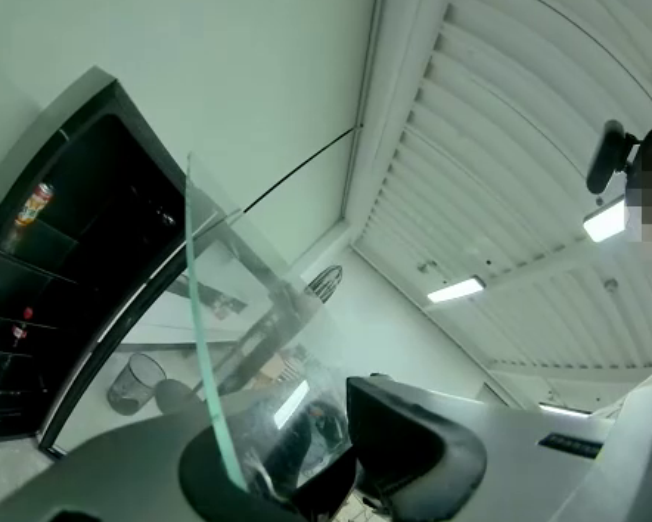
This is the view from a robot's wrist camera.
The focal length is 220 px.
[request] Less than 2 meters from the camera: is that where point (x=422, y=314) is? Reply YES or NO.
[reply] NO
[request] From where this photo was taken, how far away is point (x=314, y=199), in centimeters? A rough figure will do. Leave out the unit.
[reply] 225
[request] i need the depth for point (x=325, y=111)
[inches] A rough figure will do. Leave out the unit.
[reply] 55
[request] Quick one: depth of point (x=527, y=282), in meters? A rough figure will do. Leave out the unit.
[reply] 1.70
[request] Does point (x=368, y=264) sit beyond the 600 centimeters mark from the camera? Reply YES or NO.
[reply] NO
